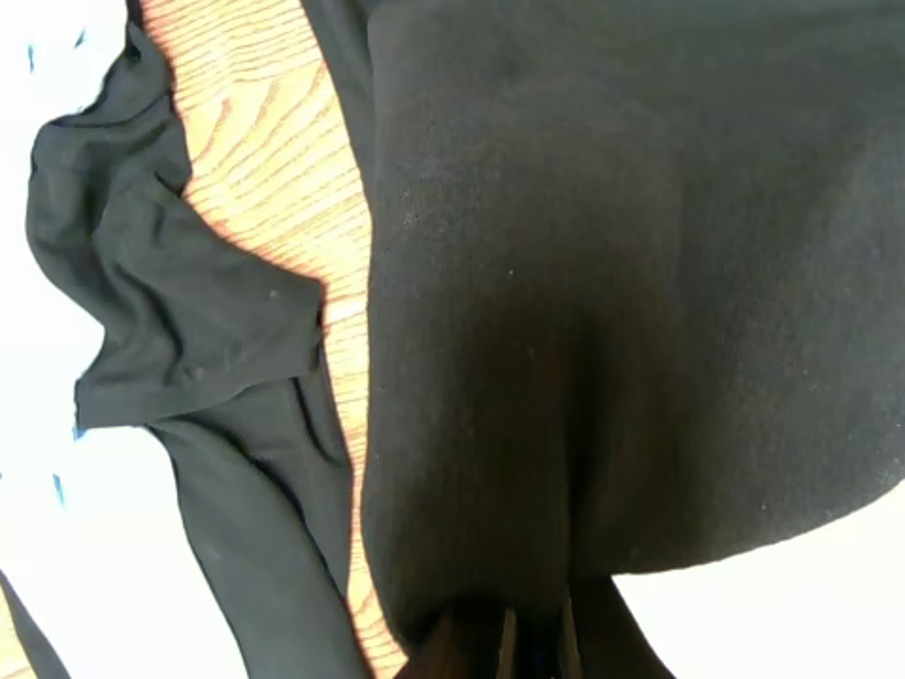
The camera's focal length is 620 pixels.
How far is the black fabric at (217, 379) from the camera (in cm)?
32.6
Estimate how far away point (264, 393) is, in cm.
34.2
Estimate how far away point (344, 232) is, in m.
0.333
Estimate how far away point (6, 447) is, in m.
0.343
